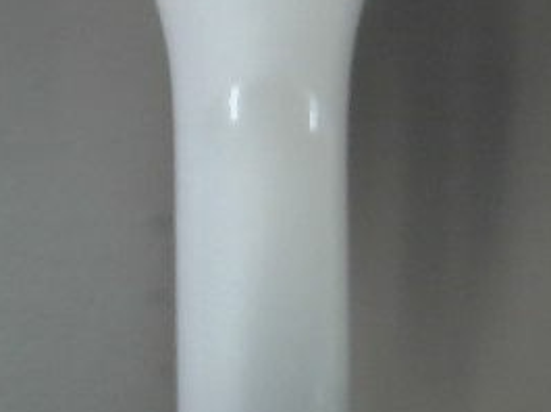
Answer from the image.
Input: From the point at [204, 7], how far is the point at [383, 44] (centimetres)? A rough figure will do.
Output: 11 cm
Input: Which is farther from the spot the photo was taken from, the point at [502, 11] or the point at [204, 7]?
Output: the point at [502, 11]
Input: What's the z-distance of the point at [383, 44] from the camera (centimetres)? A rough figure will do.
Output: 23 cm
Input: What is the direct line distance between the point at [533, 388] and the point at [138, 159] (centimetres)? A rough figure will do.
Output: 12 cm
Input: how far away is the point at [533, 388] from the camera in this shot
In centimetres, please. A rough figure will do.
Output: 26 cm
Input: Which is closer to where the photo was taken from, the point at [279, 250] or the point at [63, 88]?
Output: the point at [279, 250]
